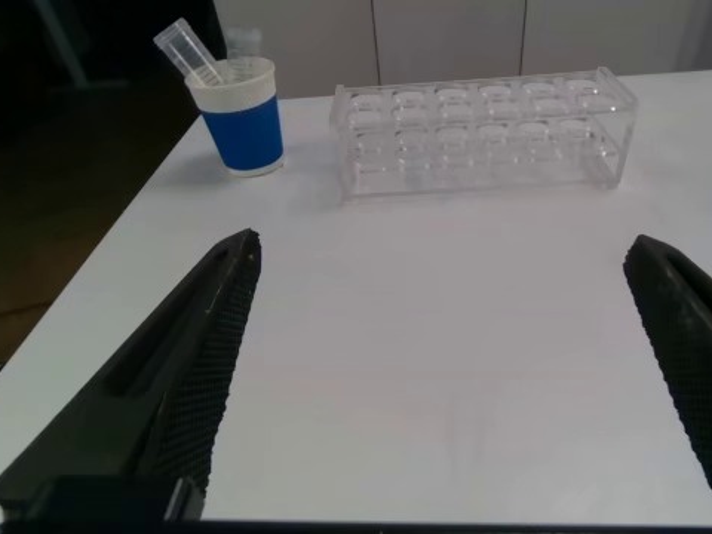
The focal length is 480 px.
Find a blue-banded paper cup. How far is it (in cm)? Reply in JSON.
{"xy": [236, 104], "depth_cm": 40.7}
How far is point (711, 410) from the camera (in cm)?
8.5
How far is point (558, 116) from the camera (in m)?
0.375
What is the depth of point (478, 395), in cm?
26.0
